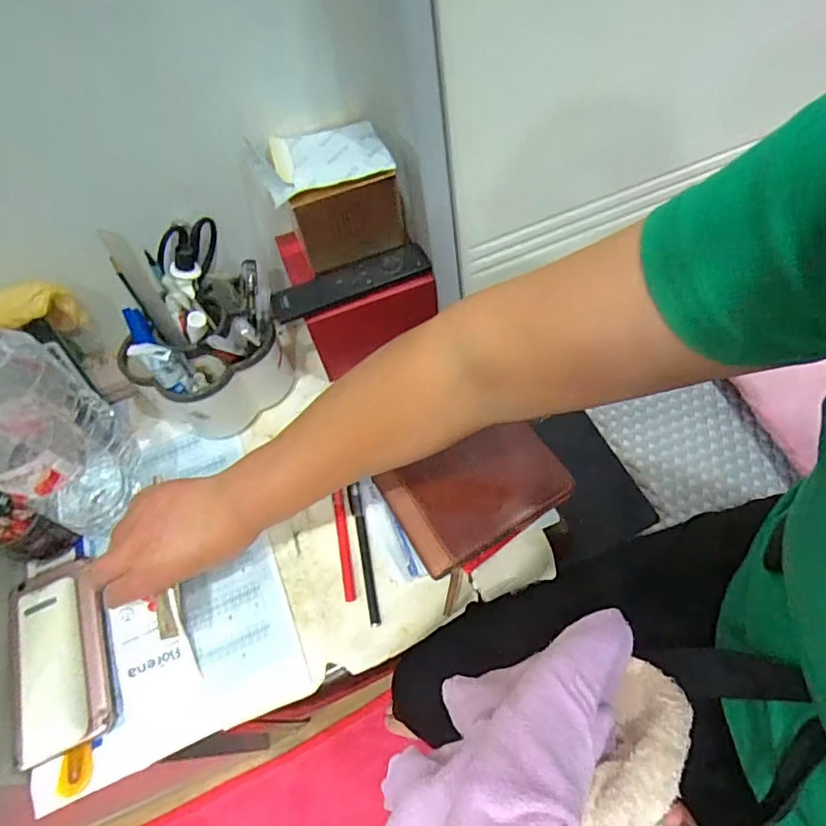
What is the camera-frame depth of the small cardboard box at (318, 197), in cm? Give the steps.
Edges: (315, 130), (345, 265)
Real size across the view ≈ 12.7 cm
Apparent size = √((345 - 315)² + (265 - 130)²) = 138 px
Focal length ≈ 520 px
Distance = focal length · real size / apparent size = 520 · 12.7 / 138 = 47.9 cm
